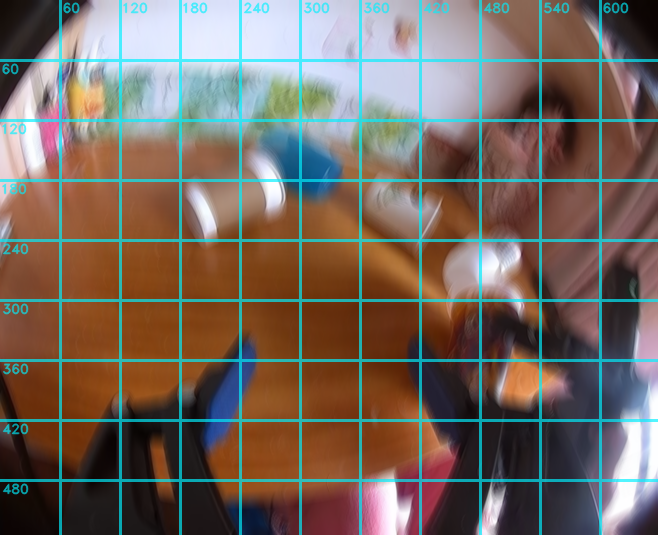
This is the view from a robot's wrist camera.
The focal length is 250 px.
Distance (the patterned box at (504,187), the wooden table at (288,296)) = 53.9 cm
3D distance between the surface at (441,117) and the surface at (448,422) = 59.1 cm
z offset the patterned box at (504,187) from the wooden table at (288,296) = 23.5 cm
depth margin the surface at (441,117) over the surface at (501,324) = 29.1 cm
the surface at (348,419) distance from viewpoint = 16.9 cm
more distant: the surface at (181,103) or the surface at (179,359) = the surface at (181,103)
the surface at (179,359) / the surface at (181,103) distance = 46.8 cm
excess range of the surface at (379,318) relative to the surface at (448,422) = 16.8 cm
